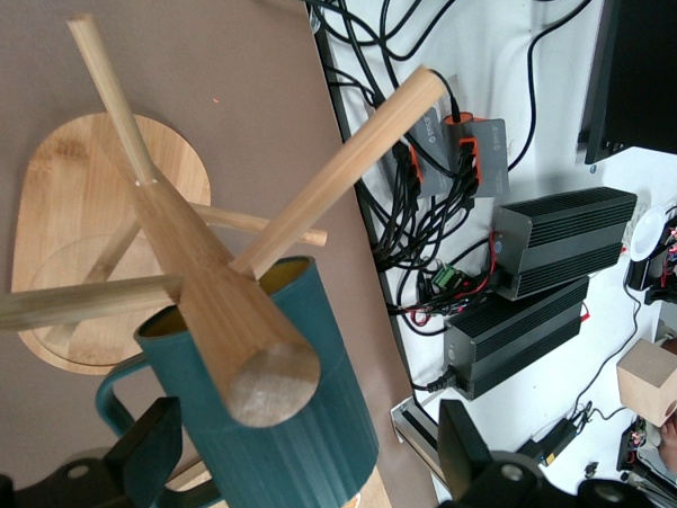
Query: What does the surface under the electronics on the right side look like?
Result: A plain white surface
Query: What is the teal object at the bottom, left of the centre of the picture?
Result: A mug
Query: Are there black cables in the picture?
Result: Yes, there is a tangle of black cables.
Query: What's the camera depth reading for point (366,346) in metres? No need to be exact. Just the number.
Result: 0.54
